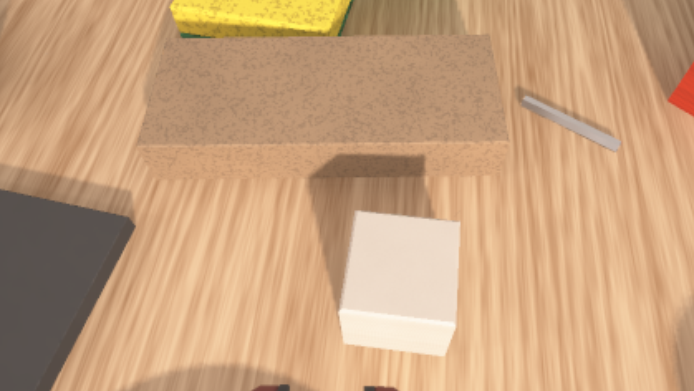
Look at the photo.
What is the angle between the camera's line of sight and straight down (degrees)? 30 deg.
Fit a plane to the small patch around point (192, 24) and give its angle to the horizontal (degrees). 89 deg.
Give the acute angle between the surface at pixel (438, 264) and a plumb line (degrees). 90 deg.
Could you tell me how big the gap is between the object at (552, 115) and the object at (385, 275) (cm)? 11 centimetres.
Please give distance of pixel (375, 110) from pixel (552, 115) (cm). 10 centimetres.
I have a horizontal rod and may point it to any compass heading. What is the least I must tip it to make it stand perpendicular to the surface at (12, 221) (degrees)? 90 deg.
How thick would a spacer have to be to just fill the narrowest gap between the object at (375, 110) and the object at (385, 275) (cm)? 4 centimetres.
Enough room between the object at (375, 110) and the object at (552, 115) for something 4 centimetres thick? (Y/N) N.
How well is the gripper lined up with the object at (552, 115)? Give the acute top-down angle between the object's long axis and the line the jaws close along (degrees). 35 deg.
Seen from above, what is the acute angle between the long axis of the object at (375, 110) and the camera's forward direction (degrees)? 85 deg.
